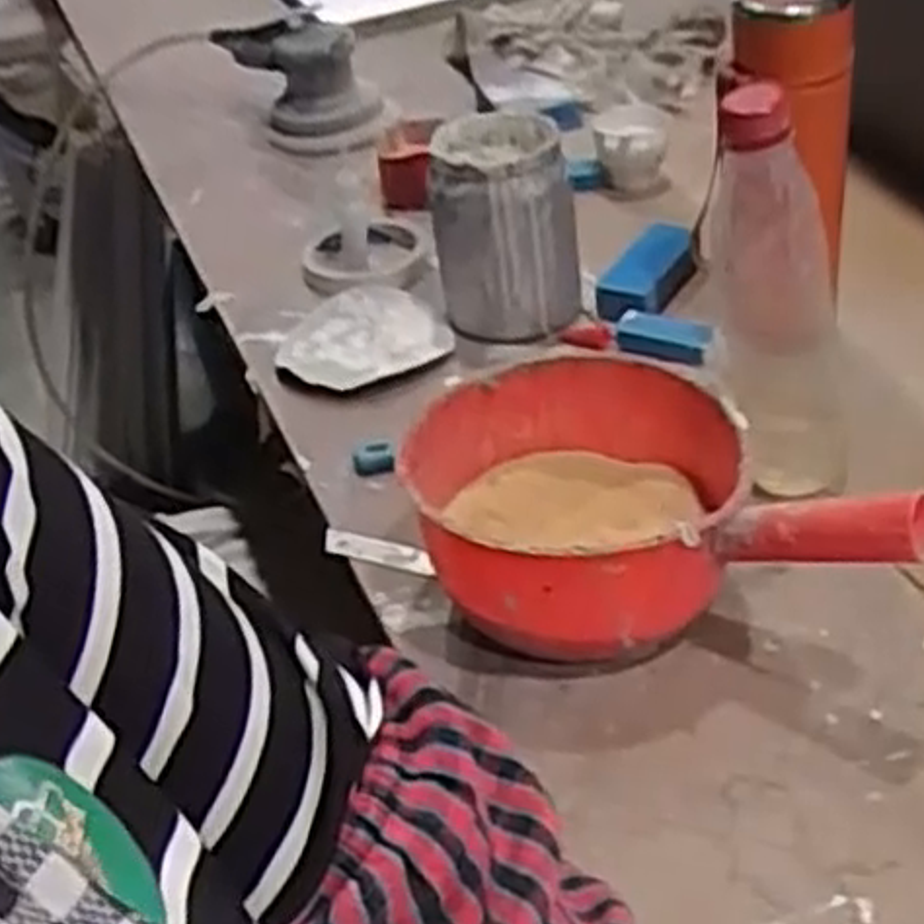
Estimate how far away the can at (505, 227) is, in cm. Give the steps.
Opposite edges: (489, 111), (523, 345)
True size ~ 15.5 cm
Size in pixels = sqrt((523 - 489)**2 + (345 - 111)**2) = 236 px
Focal length ~ 1320 px
Distance = focal length * true size / size in pixels = 1320 * 15.5 / 236 = 86.7 cm
